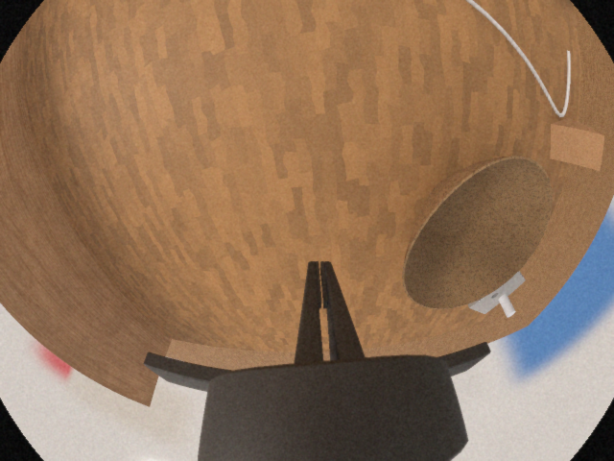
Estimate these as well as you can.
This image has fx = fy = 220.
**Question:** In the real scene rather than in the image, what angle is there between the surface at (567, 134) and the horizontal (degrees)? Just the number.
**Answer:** 49

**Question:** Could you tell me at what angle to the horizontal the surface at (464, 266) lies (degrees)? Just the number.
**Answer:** 56

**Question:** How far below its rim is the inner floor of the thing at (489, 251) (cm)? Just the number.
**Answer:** 6.5

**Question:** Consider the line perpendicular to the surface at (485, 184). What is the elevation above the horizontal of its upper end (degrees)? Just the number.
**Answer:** 38

